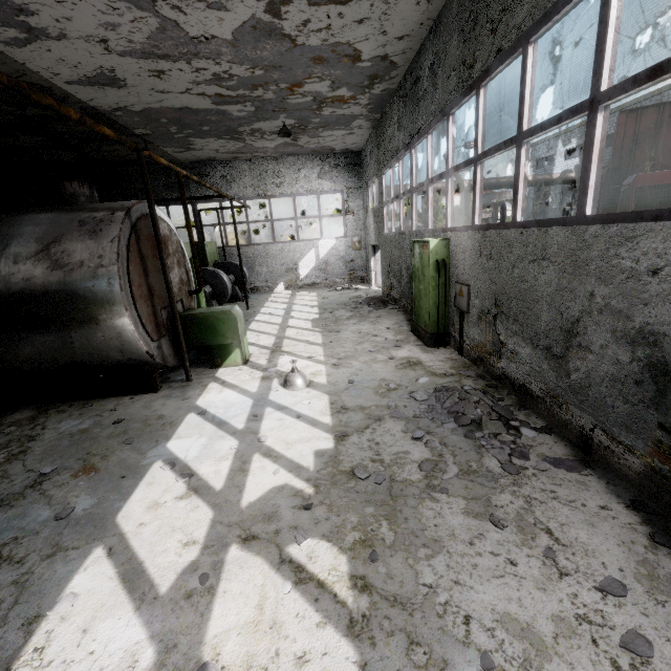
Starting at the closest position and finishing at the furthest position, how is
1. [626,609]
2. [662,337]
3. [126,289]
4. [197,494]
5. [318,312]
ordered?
[626,609], [662,337], [197,494], [126,289], [318,312]

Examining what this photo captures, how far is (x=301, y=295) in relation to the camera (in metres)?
17.1

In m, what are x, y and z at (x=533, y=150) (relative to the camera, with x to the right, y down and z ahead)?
(22.92, -21.46, 38.91)

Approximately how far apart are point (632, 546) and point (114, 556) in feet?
15.1

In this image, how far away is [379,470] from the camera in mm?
3996

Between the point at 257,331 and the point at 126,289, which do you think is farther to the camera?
the point at 257,331

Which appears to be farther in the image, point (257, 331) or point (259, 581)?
point (257, 331)

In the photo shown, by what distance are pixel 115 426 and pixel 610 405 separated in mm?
6897

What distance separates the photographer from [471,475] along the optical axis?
379 centimetres

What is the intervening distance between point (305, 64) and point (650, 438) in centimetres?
1012

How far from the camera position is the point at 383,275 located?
14805 millimetres

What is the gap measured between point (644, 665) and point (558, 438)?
2512mm

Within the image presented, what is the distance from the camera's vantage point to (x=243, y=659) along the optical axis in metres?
2.28

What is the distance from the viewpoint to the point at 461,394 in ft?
16.9

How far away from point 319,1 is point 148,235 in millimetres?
5489

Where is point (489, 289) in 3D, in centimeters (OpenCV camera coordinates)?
(271, -80, 591)

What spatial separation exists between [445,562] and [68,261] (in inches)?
275

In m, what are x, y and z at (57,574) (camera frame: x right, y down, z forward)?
(-2.50, 2.14, 3.01)

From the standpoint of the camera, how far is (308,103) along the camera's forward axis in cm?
1087

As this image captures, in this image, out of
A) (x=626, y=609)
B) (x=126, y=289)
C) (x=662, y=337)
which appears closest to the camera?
(x=626, y=609)

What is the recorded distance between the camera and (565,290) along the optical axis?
4109 millimetres

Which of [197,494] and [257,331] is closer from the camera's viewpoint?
[197,494]

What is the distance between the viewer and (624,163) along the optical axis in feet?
36.0
